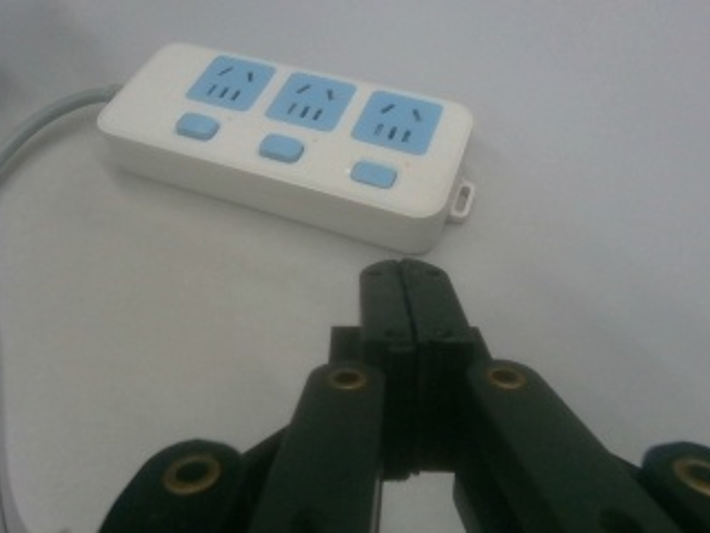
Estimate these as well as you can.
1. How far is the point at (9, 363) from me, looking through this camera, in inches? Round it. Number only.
8
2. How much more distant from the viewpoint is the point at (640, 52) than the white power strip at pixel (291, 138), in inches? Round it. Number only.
3
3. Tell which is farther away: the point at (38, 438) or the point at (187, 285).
point at (187, 285)
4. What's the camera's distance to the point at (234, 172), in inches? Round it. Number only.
8
